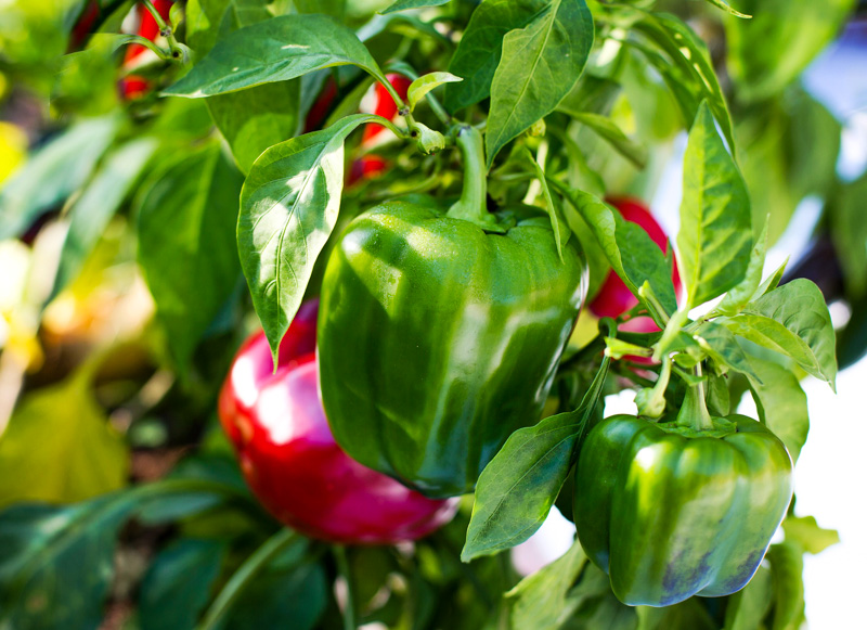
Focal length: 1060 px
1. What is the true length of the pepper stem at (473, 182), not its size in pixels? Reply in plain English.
3.1cm, roughly.
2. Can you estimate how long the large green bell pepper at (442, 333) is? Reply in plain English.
I make the large green bell pepper at (442, 333) about 10.8cm.
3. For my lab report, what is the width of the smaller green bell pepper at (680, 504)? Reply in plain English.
About 6.1cm.
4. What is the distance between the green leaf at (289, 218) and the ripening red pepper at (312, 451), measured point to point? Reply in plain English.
Just about 14.4cm.
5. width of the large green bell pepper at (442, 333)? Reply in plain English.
Approximately 7.6cm.
